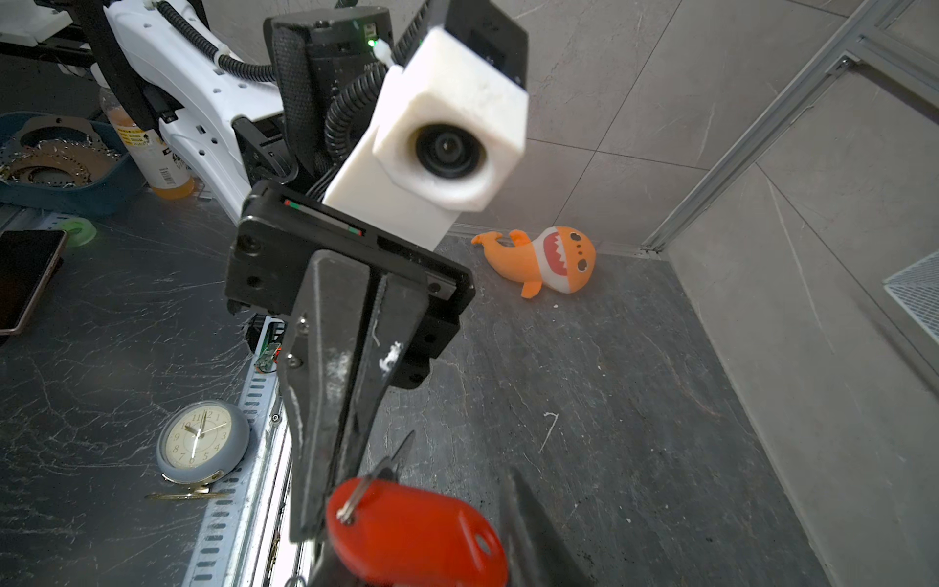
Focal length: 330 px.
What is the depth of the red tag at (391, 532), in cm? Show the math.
Physical size ≈ 4.0 cm
Edges: (327, 528), (499, 540)
Size in pixels = √((499 - 327)² + (540 - 528)²) = 172 px
Distance from the camera = focal length × physical size / size in pixels = 330 × 4.0 / 172 = 7.7 cm
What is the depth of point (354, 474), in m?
0.10
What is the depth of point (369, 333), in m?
0.11
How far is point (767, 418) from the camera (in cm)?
58.1
